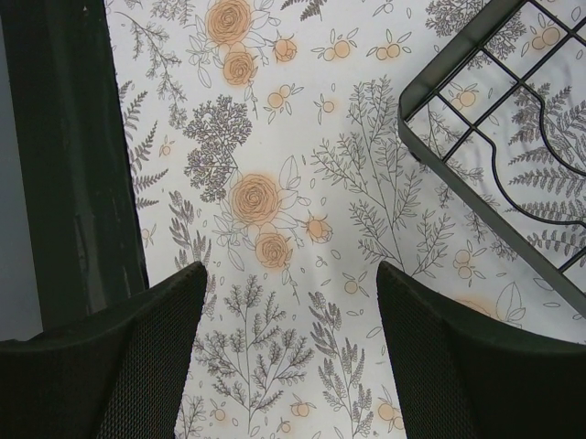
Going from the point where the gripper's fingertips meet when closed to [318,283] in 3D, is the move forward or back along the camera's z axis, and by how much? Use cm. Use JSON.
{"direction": "forward", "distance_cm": 11.4}

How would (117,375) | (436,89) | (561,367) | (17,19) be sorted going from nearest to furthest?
(561,367)
(117,375)
(436,89)
(17,19)

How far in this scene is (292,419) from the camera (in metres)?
0.27

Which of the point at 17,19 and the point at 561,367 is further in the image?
the point at 17,19

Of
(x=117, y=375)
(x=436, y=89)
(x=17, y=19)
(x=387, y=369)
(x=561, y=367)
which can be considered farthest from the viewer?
(x=17, y=19)

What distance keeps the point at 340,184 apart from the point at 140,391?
0.20 metres

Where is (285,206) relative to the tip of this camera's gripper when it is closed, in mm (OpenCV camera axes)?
(-5, -32, 122)

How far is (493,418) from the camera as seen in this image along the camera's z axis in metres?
0.07

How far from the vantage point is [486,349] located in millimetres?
63

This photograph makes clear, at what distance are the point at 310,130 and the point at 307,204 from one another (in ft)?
0.18

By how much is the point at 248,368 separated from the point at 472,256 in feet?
0.60

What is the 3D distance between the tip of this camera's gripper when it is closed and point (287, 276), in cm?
12.2

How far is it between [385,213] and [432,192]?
34mm

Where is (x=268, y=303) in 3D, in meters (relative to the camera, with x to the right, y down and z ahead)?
(-0.019, 0.061, 0.273)

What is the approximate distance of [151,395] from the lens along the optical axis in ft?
0.30

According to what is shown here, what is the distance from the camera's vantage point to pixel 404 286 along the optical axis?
11.2 cm

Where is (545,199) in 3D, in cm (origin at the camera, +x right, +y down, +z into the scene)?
(15.8, -1.5, 22.3)

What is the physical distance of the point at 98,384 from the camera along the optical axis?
0.07 metres

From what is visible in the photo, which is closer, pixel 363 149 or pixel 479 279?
pixel 479 279

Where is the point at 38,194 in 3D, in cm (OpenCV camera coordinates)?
(-24.3, -2.8, 34.0)

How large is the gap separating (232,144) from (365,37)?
0.13 m

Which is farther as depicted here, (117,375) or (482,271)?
(482,271)

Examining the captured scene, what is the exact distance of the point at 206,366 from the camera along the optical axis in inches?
11.30

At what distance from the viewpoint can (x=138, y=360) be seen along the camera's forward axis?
85 millimetres

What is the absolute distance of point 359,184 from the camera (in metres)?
0.26

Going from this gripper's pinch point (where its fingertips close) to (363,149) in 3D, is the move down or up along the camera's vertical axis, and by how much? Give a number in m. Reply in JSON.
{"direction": "up", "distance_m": 0.072}

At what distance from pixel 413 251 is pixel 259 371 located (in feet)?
0.48
